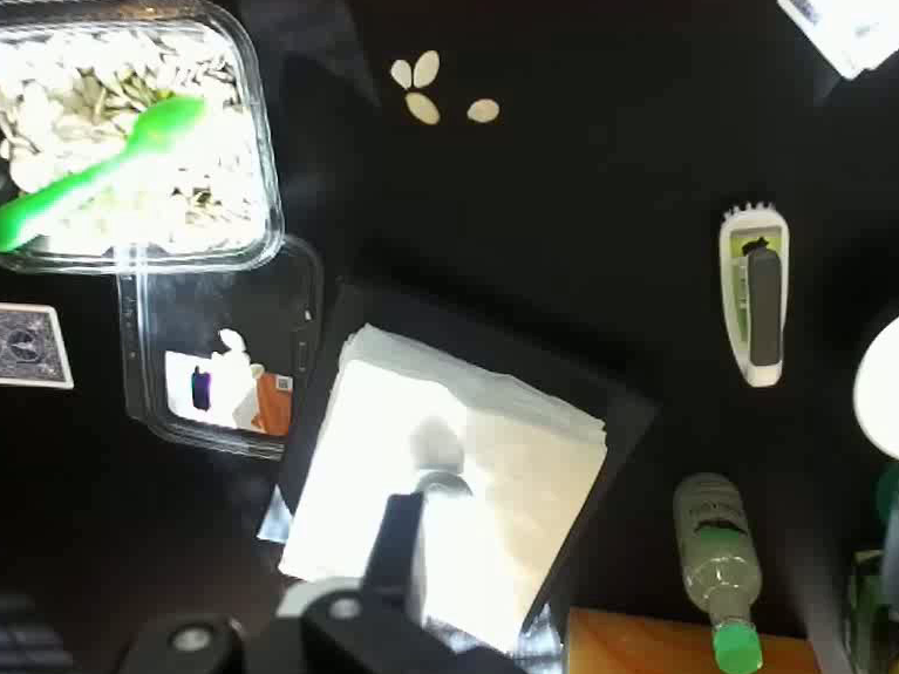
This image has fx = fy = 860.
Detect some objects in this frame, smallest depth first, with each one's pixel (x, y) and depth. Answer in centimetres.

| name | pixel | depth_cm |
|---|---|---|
| pumpkin seed | [427, 67] | 49.4 |
| white trimmer | [753, 239] | 49.6 |
| white paper napkin | [400, 408] | 51.1 |
| clear plastic lid | [218, 361] | 60.6 |

